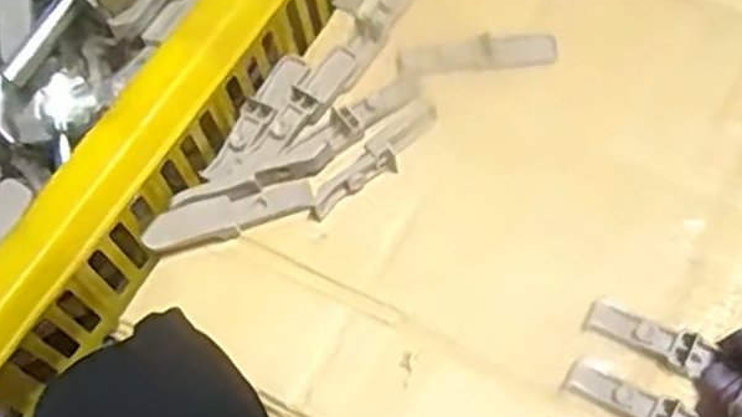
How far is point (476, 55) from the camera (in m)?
0.525
